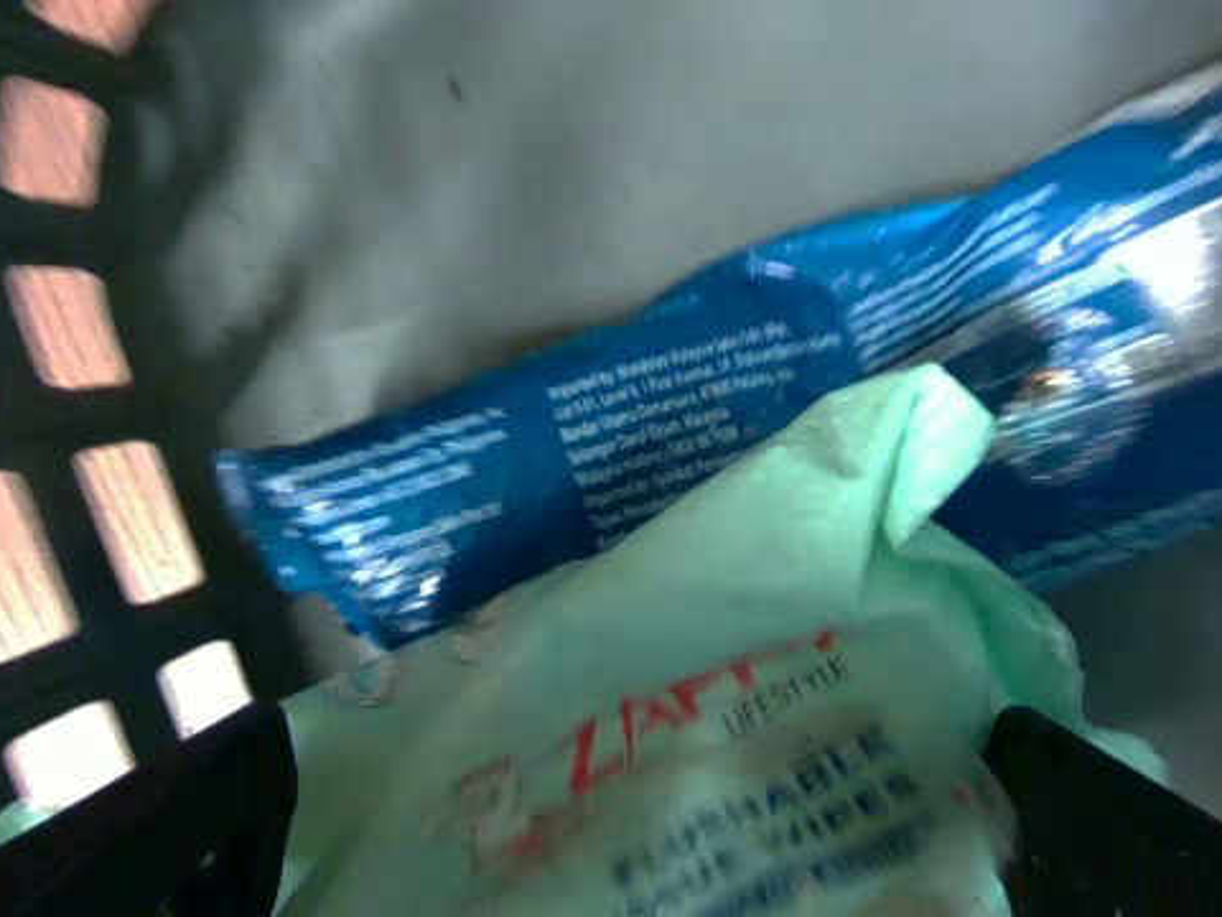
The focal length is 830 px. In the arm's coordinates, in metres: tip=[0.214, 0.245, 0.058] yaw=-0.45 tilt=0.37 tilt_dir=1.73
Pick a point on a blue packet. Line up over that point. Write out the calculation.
Blue packet: pixel (1169, 296)
Going straight down, the gripper lands at: (623, 752)
Gap right in the picture ≈ 0.063 m
Gap up in the picture ≈ 0.054 m
Picture right, in the arm's axes = (cos(yaw), sin(yaw)) = (cos(-0.45), sin(-0.45)) = (0.900, -0.435)
Picture up, in the arm's axes = (-sin(yaw), cos(yaw)) = (0.435, 0.900)
Move = gap right × picture right + gap up × picture up = 0.063 × (0.900, -0.435) + 0.054 × (0.435, 0.900) = (0.080, 0.021) m
Target = tip + move = (0.214, 0.245) + (0.080, 0.021) = (0.294, 0.266) m
Distance to move = √(0.080² + 0.021²) = 0.083 m
Lined up to begin with (within 0.02 m)? 0.083 ≥ 0.02, so no
